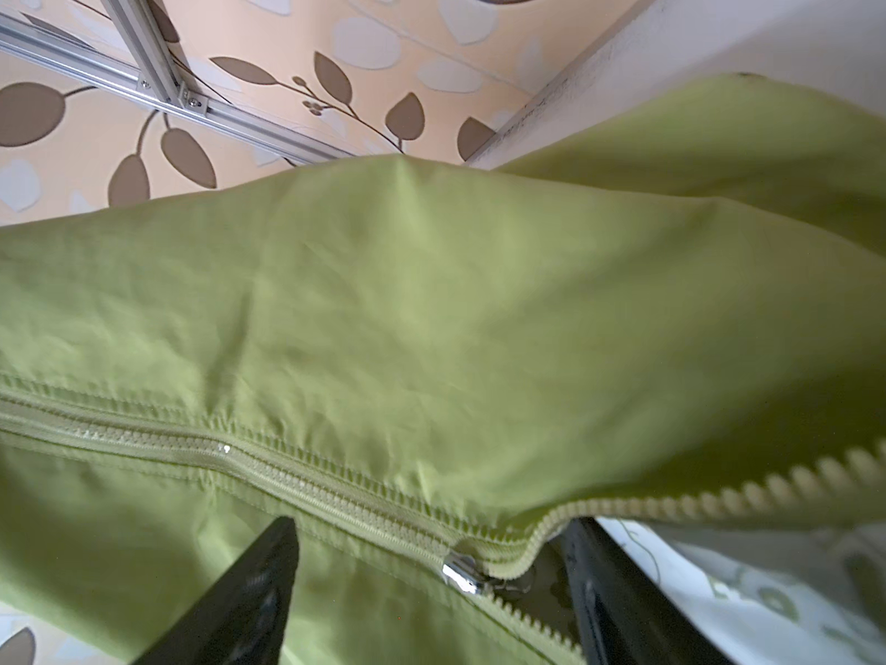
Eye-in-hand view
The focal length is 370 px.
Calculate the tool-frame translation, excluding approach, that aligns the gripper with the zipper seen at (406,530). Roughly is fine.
You'd move 1 cm left and 5 cm down.

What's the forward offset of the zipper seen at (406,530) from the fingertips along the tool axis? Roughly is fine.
Around 4 cm to go.

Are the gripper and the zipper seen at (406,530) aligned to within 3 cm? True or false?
False.

